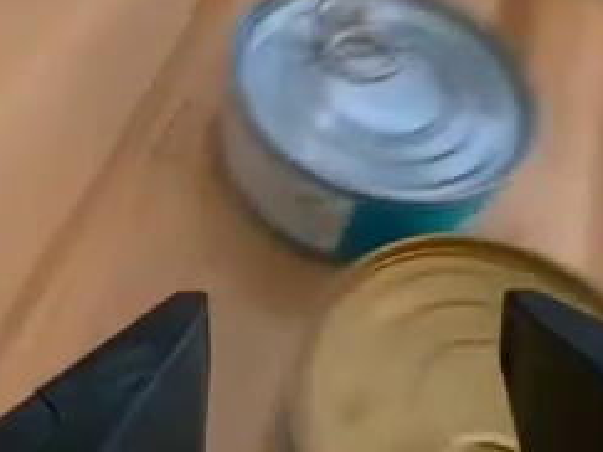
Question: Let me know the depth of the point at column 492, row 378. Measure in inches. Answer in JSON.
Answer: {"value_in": 6.8}

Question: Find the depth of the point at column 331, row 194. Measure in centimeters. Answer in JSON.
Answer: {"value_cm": 19.8}

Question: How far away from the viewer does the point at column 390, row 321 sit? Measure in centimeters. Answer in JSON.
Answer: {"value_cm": 17.5}

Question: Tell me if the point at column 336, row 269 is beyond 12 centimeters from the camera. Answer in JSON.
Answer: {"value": true}

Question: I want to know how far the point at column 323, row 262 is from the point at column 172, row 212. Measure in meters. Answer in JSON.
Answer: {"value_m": 0.043}

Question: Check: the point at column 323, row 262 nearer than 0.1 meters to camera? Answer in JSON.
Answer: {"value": false}

